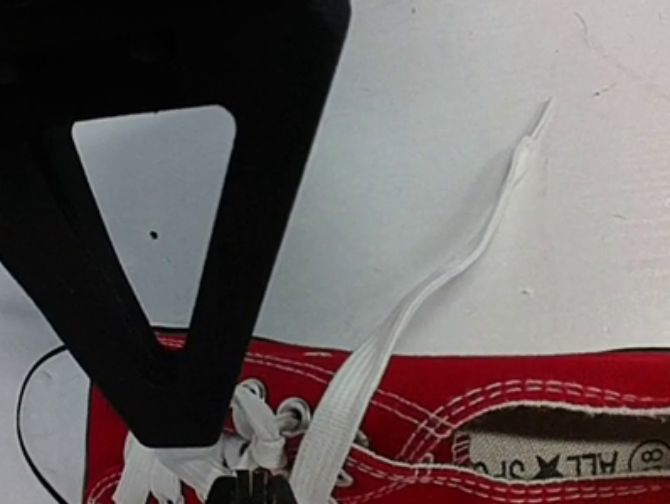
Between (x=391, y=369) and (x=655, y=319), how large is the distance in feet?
0.30

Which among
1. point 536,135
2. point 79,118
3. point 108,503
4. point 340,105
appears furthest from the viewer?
point 340,105

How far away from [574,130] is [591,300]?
6.1 cm

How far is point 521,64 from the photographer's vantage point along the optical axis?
205mm

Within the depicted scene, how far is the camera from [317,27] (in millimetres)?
63

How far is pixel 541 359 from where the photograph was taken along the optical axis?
0.12 metres

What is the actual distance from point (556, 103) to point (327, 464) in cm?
14.7

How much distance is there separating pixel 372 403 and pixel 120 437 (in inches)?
3.74

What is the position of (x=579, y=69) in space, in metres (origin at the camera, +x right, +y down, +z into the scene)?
(0.093, -0.065, 0.195)

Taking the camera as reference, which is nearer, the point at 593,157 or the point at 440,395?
the point at 440,395

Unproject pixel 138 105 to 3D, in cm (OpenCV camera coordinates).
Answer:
(-2.5, -1.9, 7.0)

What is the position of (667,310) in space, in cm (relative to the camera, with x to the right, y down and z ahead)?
(10.3, 2.0, 15.7)

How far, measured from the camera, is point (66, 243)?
81 mm

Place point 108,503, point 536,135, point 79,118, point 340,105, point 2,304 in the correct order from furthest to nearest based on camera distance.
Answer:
point 2,304 → point 340,105 → point 536,135 → point 108,503 → point 79,118

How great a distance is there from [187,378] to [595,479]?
3.48 inches

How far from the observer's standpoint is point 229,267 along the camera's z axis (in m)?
0.08

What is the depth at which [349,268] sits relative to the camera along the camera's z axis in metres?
0.21

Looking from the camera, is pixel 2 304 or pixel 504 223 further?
pixel 2 304

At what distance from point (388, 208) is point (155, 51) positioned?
0.15 meters

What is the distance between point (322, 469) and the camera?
0.12 meters

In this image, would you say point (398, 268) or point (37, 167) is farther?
point (398, 268)

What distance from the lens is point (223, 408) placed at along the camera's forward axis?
0.09 m

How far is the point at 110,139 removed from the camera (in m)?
0.29
